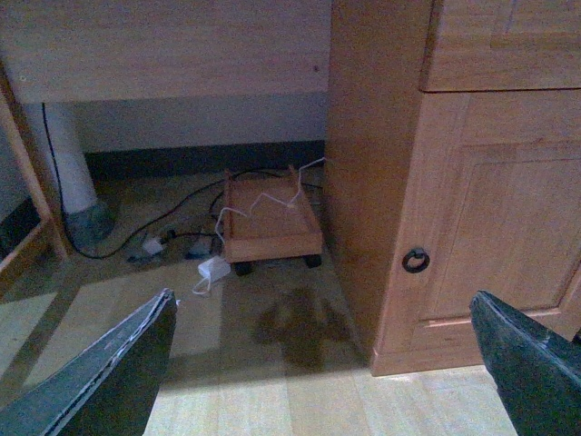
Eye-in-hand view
Q1. distance camera the cabinet door at <490, 228>
[centimeters] Just the number.
A1. 52.7

Q2. I'd like to know the distance between the cabinet door at <490, 228> and the white plug at <215, 269>. [centimeters] Just the number.
A2. 66.4

Q3. Can you measure the point at <559, 22> to the point at <453, 311> (centimeters)? Just the number.
A3. 43.0

